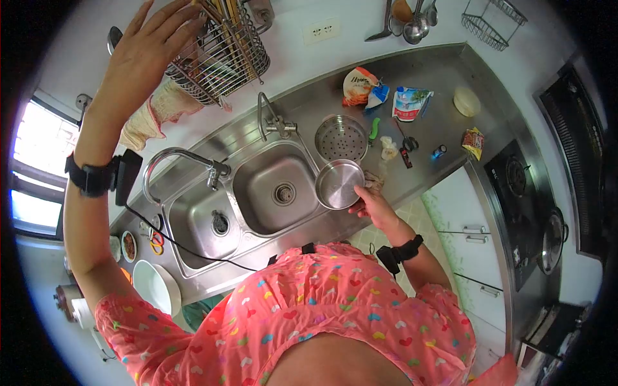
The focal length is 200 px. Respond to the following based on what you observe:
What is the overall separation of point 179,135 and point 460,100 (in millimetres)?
1132

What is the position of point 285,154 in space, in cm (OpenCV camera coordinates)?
(-12.6, -16.6, 86.7)

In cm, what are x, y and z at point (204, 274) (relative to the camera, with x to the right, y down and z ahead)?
(-44.5, 33.6, 66.3)

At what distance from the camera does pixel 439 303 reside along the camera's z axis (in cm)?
22.6

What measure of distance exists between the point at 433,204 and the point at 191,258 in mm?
1373

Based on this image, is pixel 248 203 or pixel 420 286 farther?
pixel 248 203

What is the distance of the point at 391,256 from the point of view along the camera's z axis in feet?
1.307

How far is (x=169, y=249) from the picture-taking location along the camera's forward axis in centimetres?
68.3

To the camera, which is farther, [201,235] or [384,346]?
[201,235]

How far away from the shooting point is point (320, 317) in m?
0.199

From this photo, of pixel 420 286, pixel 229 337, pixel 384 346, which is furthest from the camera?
pixel 420 286

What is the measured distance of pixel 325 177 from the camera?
1.721ft

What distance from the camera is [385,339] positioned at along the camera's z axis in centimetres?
16.2

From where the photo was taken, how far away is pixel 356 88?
62.3 centimetres

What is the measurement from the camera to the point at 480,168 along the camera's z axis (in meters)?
0.611

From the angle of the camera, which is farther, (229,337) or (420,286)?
(420,286)

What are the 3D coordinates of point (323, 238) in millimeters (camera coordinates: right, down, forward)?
(48, 242, 998)

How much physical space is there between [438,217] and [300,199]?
35.75 inches

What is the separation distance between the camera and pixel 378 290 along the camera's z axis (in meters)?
0.241

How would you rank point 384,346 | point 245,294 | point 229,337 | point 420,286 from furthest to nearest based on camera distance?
point 420,286, point 245,294, point 229,337, point 384,346

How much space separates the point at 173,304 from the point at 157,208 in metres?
0.448

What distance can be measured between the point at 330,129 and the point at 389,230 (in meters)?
0.419

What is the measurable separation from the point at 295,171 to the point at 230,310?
0.687m
